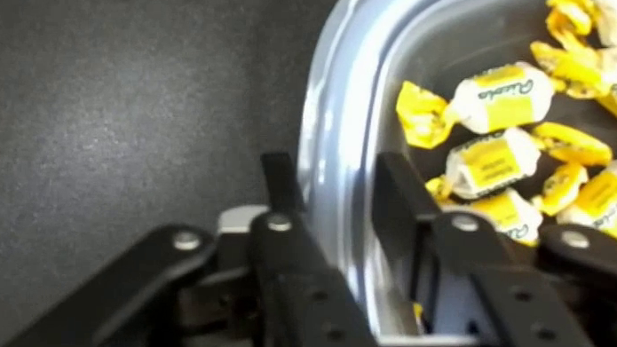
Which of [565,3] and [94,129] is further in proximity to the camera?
[94,129]

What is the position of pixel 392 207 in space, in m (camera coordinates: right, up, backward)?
(0.019, -0.008, -0.157)

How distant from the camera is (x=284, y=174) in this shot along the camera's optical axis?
0.505 ft

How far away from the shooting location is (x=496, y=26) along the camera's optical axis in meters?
0.20

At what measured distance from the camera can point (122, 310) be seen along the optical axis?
0.323 feet

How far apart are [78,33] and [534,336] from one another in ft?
0.57

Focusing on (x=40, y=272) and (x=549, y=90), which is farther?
(x=40, y=272)

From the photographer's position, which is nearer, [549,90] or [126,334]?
[126,334]

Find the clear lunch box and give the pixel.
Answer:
(355, 50)

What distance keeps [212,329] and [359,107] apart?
7.4 cm

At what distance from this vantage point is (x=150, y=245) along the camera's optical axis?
0.12 m

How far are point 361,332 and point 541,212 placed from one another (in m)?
0.12

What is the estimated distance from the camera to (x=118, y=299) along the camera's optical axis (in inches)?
3.96

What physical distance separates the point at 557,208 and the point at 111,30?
149 mm

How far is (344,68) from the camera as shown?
171 millimetres

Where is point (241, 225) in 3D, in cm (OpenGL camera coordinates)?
(-1.5, -1.1, -14.0)

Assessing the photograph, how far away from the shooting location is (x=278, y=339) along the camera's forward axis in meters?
0.10

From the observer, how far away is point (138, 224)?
0.22m
